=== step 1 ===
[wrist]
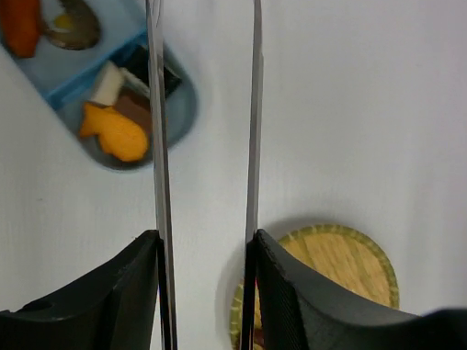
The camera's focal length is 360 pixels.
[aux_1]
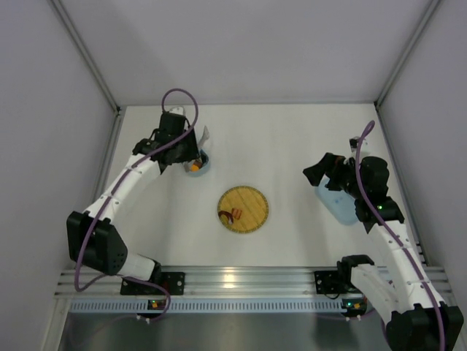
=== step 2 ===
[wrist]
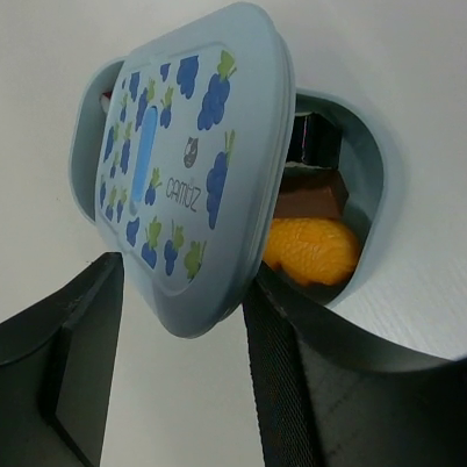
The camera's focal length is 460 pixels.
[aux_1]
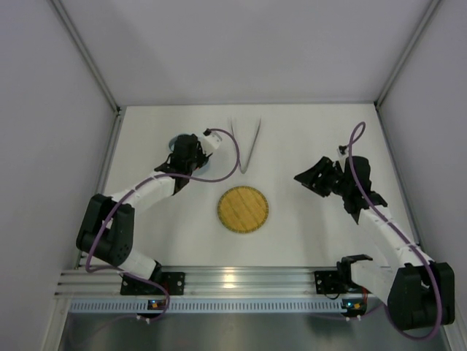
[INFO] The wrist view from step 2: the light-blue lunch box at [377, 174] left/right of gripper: Right
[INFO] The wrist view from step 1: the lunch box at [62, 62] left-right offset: Left: 11.5 centimetres
